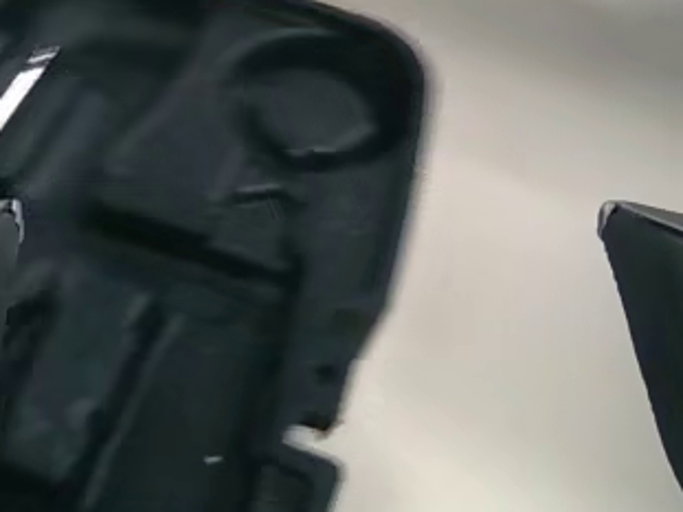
point (361, 130) z distance from camera:
9.9in
closest to lens, point (352, 119) or point (359, 308):
point (359, 308)
estimated depth of point (161, 423):
7.6in
3D dist point (269, 455) to point (361, 130):
4.1in
